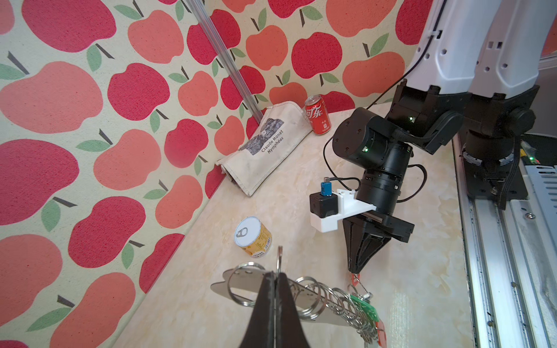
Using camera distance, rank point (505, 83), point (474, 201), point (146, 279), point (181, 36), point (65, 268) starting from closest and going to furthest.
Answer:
point (505, 83) → point (474, 201) → point (65, 268) → point (146, 279) → point (181, 36)

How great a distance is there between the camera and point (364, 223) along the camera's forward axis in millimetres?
285

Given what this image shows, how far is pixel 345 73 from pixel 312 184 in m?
0.407

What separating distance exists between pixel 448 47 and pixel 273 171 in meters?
0.513

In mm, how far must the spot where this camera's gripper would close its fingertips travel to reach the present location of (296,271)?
357

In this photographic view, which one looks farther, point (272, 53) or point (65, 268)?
point (272, 53)

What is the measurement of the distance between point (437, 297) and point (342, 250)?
0.151m

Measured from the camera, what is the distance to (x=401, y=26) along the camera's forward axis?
54.0cm

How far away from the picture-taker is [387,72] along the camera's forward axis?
629mm

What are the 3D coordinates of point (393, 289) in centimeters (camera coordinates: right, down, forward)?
(19.5, 18.3, 31.8)

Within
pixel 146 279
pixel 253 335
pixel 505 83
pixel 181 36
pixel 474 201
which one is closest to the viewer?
pixel 253 335

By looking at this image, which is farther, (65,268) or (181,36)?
(181,36)

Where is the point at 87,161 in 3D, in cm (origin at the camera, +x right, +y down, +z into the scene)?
(-49.4, -2.2, 51.5)

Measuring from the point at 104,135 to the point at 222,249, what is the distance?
0.445 m

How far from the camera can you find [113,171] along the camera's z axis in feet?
1.830

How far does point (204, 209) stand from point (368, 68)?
2.464 feet

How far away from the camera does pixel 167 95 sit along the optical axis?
68.1cm

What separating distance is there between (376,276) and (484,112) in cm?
30.1

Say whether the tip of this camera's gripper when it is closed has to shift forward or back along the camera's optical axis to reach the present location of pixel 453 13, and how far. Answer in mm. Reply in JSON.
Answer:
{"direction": "forward", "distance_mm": 125}

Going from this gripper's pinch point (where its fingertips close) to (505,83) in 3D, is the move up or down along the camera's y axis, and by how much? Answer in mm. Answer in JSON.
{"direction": "up", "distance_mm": 163}

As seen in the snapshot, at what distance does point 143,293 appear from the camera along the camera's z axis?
1.987 ft

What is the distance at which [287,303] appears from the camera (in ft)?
0.236

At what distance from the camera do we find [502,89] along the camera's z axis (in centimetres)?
27.6

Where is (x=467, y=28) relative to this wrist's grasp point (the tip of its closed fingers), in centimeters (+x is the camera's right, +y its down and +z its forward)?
(21.8, -19.9, 12.4)

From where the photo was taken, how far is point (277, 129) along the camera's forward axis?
69.4 centimetres

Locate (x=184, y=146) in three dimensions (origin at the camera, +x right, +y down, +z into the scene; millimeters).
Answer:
(-331, -80, 721)

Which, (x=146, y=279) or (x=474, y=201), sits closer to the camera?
(x=474, y=201)
